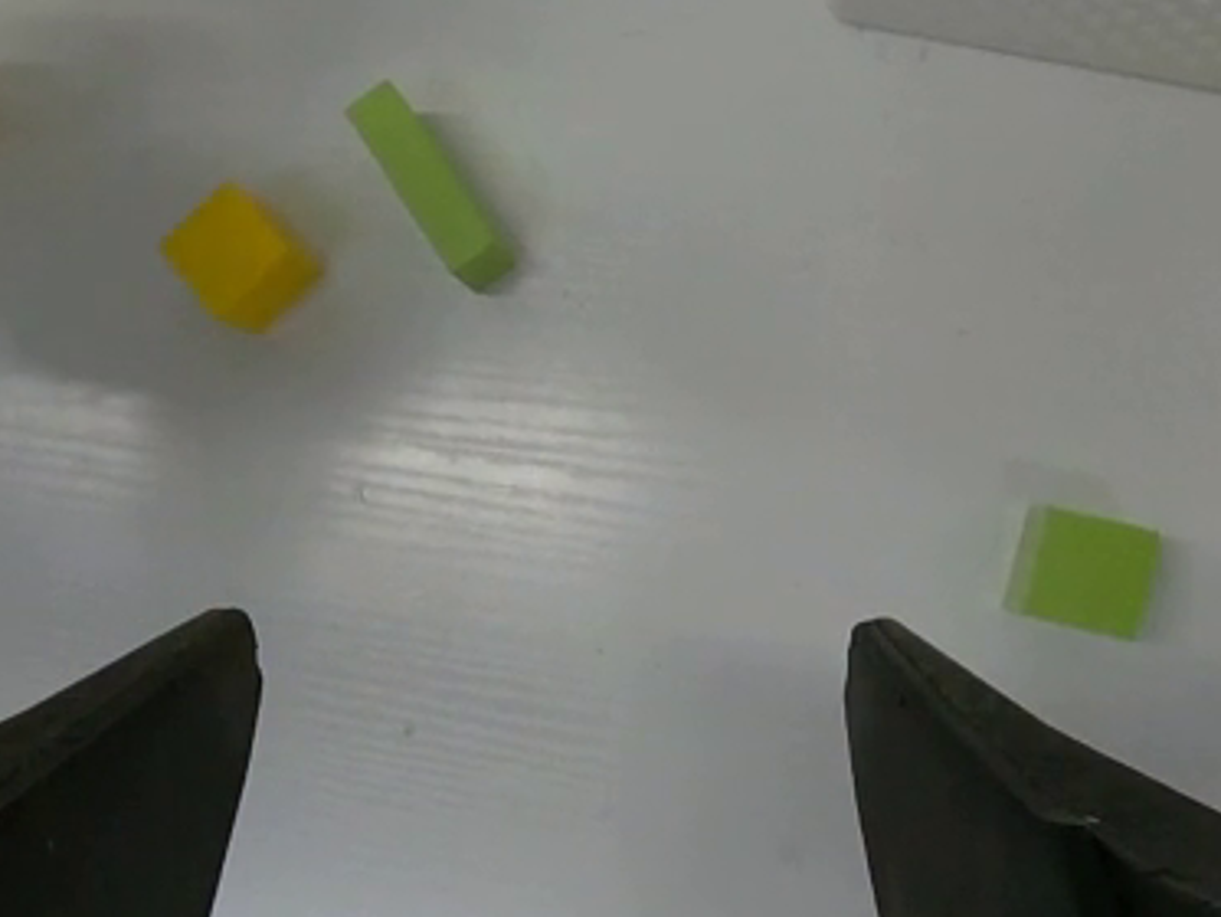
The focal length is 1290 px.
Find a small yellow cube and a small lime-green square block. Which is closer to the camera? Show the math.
Small yellow cube: at (250, 270), depth ≈ 31.5 cm
Small lime-green square block: at (1085, 571), depth ≈ 28.3 cm
Depths: 28.3 < 31.5
Closer: small lime-green square block
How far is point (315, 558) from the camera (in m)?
0.334
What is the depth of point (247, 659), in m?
0.152
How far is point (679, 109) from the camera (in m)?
0.325
